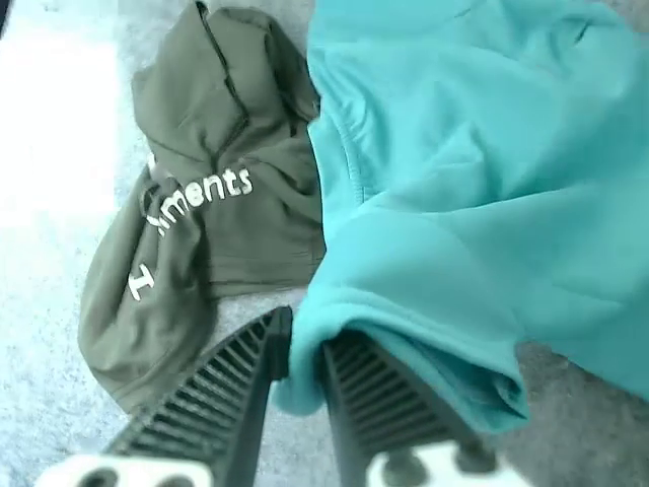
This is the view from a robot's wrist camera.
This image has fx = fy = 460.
The olive shirt seen at (218, 194): less than 0.1 meters from camera? Return a boolean.
Answer:
False
Pixel (149, 203): less than 0.41 meters from camera? Return a boolean.
Answer:
True
Pixel (365, 360): less than 0.19 meters from camera? Return a boolean.
Answer:
True
Pixel (368, 437): less than 0.11 meters from camera? Return a boolean.
Answer:
True
Pixel (412, 55): less than 0.1 meters from camera? Return a boolean.
Answer:
False
Pixel (594, 469): less than 0.2 meters from camera? Return a boolean.
Answer:
False
Can you measure the olive shirt seen at (218, 194) to pixel (149, 203) (metres)? Roughly is fine. Digits only.
Answer:
0.06
Does pixel (255, 52) fall at a range of less than 0.1 meters from the camera? Return a boolean.
Answer:
False
